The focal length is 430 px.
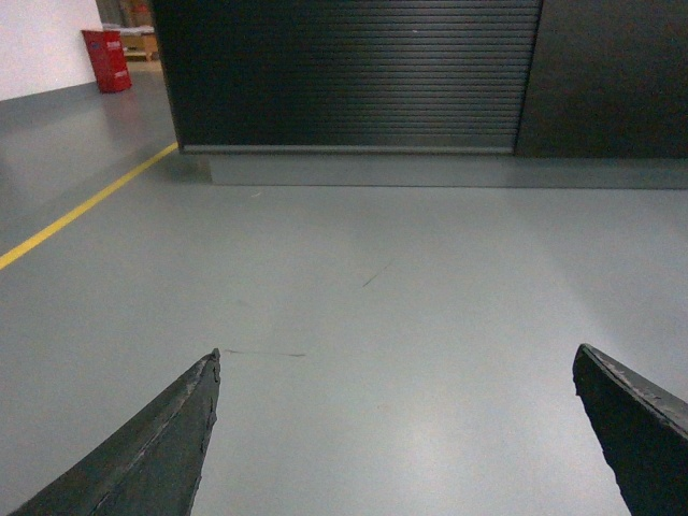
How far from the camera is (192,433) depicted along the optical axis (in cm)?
8.6

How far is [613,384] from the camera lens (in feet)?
0.27

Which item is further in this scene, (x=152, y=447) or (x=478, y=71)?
(x=478, y=71)

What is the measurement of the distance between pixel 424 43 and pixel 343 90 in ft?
1.04

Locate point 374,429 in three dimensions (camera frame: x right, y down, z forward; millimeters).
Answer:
(40, 296, 783)

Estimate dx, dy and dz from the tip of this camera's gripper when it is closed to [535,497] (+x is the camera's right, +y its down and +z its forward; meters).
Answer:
(0.270, 0.329, 0.554)

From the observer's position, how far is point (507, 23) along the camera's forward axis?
1.41 m

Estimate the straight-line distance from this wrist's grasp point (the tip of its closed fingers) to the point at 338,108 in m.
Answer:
1.60

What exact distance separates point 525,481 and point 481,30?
136.3 centimetres

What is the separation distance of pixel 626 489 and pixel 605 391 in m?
0.02

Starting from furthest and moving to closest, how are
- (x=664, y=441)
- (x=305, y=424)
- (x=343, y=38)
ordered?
(x=343, y=38) > (x=305, y=424) > (x=664, y=441)

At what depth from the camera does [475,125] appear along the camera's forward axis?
1580 millimetres

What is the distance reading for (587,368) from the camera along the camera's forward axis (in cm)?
9.3

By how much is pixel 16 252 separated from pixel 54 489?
167.4 cm

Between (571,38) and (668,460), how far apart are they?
1.68 meters

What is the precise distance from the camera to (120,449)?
0.235 ft

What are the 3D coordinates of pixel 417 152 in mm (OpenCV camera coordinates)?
(248, -437, 1646)

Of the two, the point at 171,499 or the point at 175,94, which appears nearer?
the point at 171,499

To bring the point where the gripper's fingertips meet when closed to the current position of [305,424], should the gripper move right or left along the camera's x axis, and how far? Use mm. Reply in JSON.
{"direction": "left", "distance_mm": 94}

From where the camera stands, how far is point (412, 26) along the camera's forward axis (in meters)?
1.44

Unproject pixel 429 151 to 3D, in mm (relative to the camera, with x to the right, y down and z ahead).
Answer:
(292, -439, 1637)

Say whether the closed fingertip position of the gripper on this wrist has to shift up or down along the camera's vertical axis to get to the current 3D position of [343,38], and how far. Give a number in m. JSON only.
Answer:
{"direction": "up", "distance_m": 0.804}

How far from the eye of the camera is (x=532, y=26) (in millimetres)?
1411

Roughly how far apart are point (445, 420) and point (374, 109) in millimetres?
1168

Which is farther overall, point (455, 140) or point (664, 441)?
point (455, 140)

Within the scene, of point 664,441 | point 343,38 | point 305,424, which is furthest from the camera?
point 343,38

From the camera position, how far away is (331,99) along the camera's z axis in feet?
5.15
